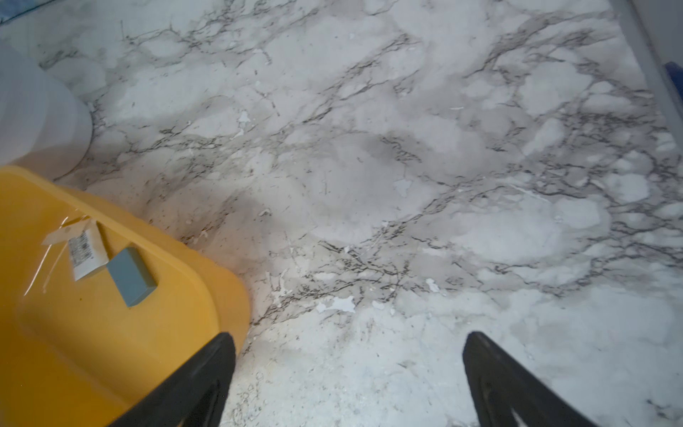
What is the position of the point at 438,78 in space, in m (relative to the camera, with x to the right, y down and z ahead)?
(0.087, -0.113, 0.218)

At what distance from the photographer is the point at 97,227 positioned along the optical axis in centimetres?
23.1

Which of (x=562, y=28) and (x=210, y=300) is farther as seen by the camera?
(x=562, y=28)

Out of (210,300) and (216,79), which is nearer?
(210,300)

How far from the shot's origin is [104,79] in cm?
26.2

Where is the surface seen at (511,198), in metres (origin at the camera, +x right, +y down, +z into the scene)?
(0.138, -0.011, 0.197)

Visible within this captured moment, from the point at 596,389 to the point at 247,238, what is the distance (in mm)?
292

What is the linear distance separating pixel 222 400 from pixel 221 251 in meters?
0.150

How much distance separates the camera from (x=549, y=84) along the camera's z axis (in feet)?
0.674

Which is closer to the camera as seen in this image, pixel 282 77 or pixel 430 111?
pixel 430 111

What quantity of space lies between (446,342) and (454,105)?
0.186 metres

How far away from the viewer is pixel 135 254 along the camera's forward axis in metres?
0.221

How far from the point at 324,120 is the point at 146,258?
0.207 m

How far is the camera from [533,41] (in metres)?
0.212

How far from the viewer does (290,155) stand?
225mm

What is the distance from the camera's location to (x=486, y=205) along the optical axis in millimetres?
198

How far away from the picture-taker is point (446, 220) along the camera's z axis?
20.1 cm
